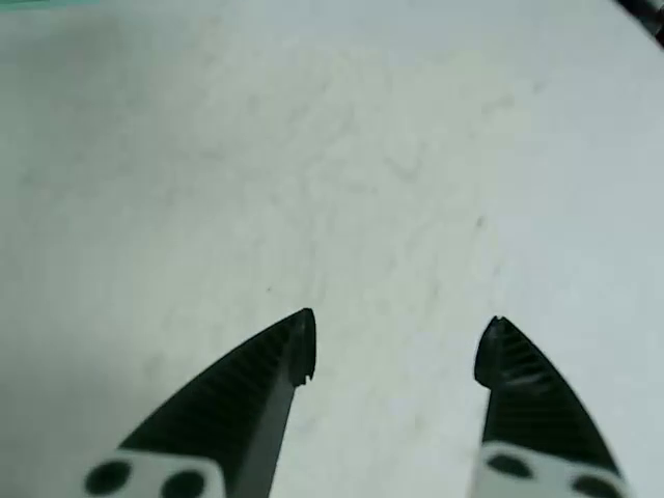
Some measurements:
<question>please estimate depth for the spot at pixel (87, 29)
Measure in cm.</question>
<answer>I'd say 27.2 cm.</answer>
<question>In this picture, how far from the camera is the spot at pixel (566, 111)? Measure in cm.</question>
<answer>About 37.5 cm.</answer>
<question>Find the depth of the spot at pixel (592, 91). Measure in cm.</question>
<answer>Somewhere near 38.6 cm.</answer>
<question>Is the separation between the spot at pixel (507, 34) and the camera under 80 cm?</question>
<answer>yes</answer>
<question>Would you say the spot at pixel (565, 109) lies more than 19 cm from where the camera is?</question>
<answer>yes</answer>
